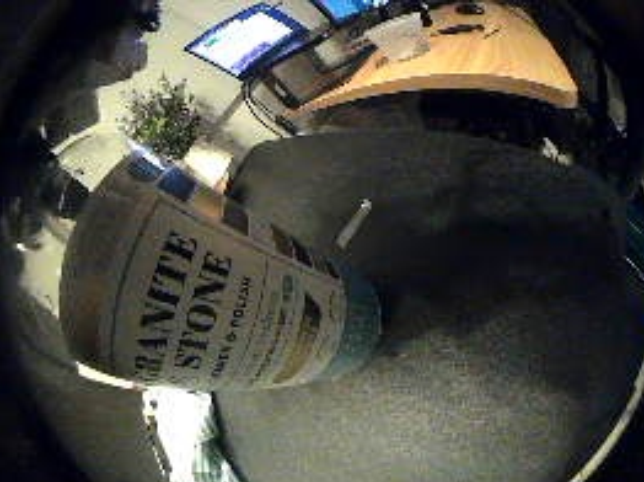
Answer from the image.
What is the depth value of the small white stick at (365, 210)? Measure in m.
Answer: 0.141
